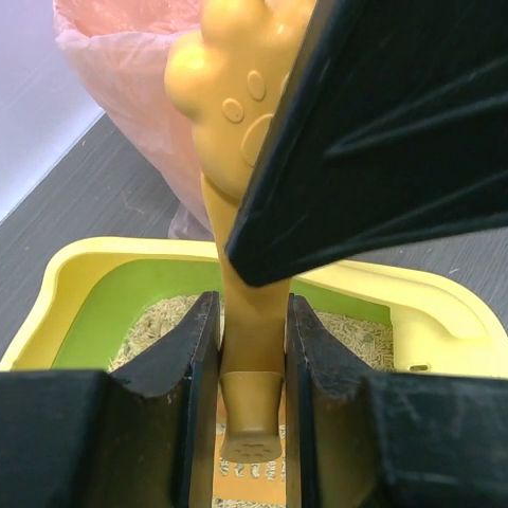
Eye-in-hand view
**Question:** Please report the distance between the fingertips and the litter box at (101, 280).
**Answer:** approx. 26.4 cm

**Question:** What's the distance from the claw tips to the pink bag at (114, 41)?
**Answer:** approx. 18.4 cm

